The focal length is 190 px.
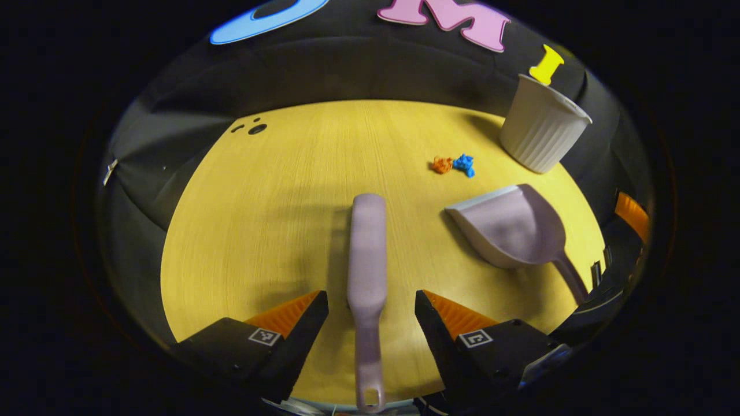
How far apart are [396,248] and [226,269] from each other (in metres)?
0.242

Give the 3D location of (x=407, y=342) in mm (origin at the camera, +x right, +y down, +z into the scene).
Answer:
(45, 170, 157)

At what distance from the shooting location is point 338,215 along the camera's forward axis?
246 millimetres

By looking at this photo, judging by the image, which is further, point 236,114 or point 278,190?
point 236,114

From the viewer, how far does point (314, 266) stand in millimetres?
205

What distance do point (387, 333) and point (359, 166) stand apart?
275mm

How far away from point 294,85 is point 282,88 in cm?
3.7

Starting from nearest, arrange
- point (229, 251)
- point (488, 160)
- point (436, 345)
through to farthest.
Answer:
point (436, 345)
point (229, 251)
point (488, 160)

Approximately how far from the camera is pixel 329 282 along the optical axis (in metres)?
0.195

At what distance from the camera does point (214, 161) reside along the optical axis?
1.028 ft

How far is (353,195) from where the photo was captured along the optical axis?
0.866 feet

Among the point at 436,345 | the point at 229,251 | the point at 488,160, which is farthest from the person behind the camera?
the point at 488,160

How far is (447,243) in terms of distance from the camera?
22.9cm

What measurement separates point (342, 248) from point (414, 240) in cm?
9.2

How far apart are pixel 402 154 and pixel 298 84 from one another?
1.283 ft

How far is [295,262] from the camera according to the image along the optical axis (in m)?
0.207

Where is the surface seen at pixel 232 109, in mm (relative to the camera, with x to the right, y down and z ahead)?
(-438, -375, 382)

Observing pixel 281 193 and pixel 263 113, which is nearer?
pixel 281 193

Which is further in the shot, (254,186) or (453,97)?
(453,97)

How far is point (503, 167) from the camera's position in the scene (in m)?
0.320

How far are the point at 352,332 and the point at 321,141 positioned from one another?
360 millimetres

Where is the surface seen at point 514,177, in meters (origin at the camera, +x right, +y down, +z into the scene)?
(0.320, -0.085, 0.306)

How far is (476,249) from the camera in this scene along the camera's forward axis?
0.217 metres
